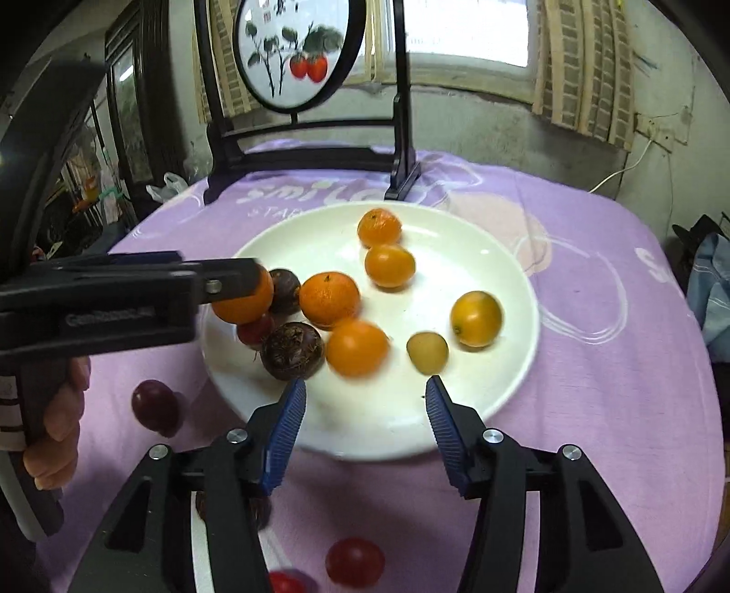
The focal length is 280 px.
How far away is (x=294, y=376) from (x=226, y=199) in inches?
15.11

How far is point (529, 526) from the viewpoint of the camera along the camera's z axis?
106 millimetres

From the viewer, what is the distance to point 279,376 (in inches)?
6.74

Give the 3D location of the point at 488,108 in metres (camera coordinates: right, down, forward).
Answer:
(0.394, -0.654, 0.669)

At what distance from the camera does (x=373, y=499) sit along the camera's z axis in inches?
5.24

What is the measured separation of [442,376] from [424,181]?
316 millimetres

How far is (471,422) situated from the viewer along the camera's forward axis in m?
0.085

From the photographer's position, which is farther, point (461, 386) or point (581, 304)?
point (581, 304)

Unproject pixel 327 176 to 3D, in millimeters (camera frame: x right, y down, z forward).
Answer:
(-63, -215, 412)

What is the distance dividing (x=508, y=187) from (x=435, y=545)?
41.9cm

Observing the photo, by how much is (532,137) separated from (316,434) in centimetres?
100.9

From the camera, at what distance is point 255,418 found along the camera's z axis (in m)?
0.087

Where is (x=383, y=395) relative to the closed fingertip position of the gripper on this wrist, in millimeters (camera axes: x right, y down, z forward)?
(10, 17, 43)

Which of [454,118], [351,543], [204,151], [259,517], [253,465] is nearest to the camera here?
[253,465]

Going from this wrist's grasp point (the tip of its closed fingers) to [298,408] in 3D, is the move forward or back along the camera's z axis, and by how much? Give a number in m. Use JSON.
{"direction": "back", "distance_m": 0.021}

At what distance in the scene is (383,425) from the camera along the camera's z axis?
156 millimetres

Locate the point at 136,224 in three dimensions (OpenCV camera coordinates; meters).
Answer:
(-1.559, -0.587, 1.365)

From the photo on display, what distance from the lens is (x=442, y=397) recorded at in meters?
0.100

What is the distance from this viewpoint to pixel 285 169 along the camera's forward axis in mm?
412

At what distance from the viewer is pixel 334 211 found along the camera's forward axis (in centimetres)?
28.4

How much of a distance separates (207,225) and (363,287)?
0.271m

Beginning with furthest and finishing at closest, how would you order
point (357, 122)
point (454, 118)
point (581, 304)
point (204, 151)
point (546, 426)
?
point (204, 151)
point (454, 118)
point (357, 122)
point (581, 304)
point (546, 426)

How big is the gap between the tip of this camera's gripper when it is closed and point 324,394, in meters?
0.055

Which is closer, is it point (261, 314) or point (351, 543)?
point (351, 543)

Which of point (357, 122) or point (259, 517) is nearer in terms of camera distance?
point (259, 517)

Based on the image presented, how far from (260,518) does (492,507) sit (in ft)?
0.460

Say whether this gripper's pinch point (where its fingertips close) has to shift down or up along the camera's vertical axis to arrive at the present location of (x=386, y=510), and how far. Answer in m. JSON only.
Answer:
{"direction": "down", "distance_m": 0.074}
